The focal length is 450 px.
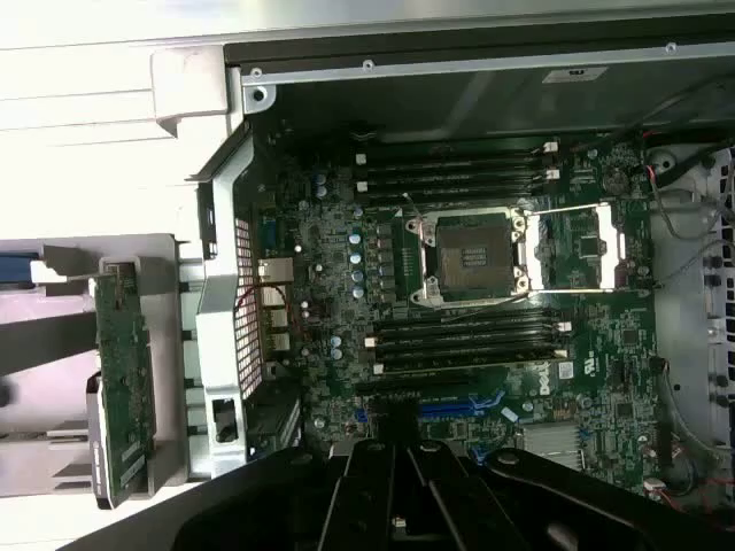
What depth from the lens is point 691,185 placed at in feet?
1.22

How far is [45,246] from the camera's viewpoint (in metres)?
0.32

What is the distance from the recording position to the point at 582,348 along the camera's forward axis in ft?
1.17

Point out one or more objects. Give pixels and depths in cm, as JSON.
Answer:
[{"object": "CPU socket", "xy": [472, 258], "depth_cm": 35.1}, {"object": "gpu", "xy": [123, 373], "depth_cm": 30.8}]

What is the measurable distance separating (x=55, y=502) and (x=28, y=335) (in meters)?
0.18

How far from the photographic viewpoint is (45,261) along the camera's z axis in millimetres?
323

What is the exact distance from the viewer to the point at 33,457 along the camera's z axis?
362mm

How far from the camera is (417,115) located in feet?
0.94

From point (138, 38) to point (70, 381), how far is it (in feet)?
0.93

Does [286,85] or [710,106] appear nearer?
[286,85]

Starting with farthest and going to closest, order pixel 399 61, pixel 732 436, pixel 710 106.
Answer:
pixel 732 436 > pixel 710 106 > pixel 399 61

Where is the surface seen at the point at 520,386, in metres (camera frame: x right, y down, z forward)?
(0.122, 0.083, 0.356)

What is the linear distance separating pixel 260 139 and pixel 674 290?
1.146 feet

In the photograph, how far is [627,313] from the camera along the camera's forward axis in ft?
1.17

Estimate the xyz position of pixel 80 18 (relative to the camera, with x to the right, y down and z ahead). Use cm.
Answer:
(-23.1, -21.2, 36.2)

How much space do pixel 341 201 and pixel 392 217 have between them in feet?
0.13

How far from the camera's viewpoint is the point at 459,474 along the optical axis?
0.309 feet
